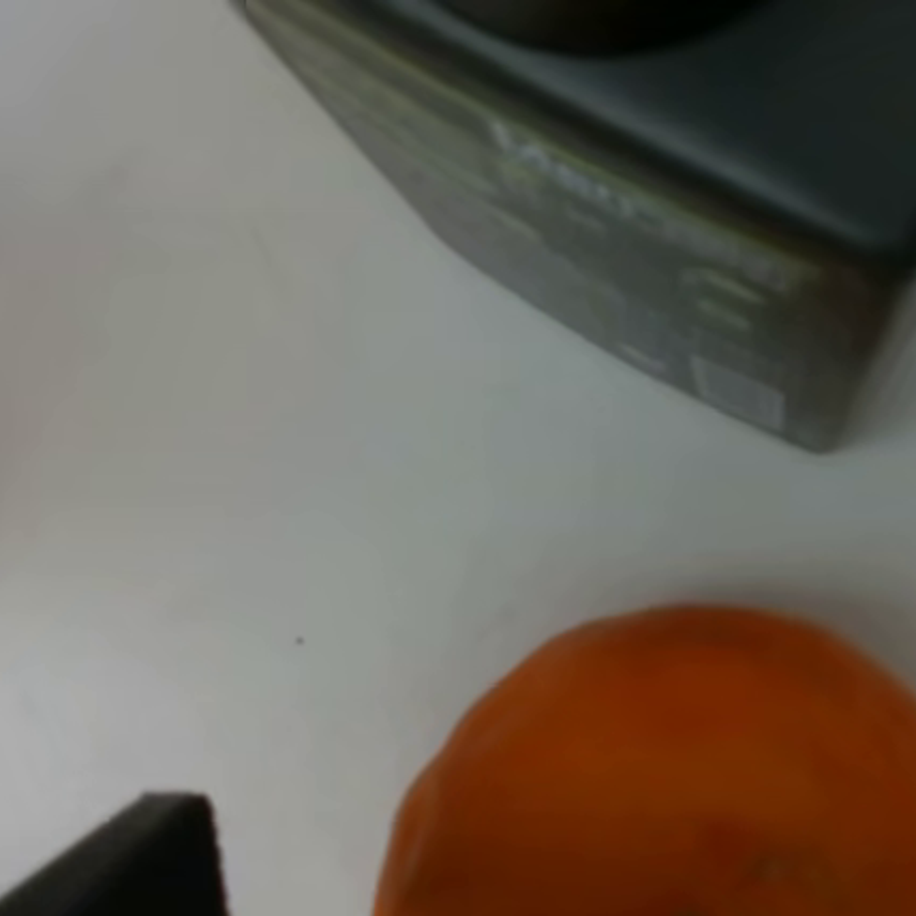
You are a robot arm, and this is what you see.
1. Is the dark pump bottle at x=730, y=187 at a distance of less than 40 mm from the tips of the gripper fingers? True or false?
False
